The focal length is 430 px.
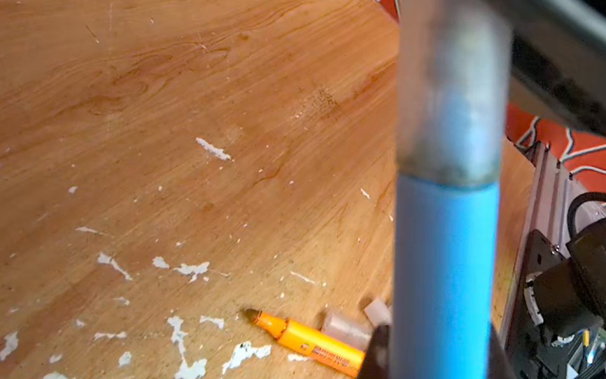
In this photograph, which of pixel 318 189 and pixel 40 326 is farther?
pixel 318 189

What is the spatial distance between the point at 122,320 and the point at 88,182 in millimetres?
84

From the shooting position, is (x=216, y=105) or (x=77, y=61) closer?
(x=77, y=61)

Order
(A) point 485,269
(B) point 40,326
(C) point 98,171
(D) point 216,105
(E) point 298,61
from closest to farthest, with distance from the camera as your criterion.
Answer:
1. (A) point 485,269
2. (B) point 40,326
3. (C) point 98,171
4. (D) point 216,105
5. (E) point 298,61

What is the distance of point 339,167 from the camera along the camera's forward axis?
422 millimetres

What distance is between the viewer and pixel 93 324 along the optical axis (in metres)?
0.288

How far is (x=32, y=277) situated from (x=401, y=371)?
10.50 inches

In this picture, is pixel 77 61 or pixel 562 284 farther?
pixel 562 284

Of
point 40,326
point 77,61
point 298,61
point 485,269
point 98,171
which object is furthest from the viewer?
point 298,61

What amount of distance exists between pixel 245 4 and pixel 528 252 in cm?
41.8

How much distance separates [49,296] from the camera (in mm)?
287

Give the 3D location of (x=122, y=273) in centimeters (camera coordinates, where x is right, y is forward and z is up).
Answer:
(-9.9, 30.5, -4.1)

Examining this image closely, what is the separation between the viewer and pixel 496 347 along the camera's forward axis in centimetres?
8.6

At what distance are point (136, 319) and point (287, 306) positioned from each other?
91 millimetres

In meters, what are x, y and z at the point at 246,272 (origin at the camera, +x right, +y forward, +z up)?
(-0.034, 0.337, -0.051)

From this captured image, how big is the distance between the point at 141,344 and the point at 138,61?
199 mm

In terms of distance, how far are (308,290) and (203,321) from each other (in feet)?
0.243

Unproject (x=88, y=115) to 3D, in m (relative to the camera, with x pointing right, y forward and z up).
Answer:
(-0.140, 0.342, 0.051)

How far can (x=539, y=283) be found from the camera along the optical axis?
0.424 meters

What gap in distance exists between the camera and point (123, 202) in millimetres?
324

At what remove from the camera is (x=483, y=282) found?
0.060m

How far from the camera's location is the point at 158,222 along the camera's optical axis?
32.8 centimetres

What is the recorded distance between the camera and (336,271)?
36.7cm
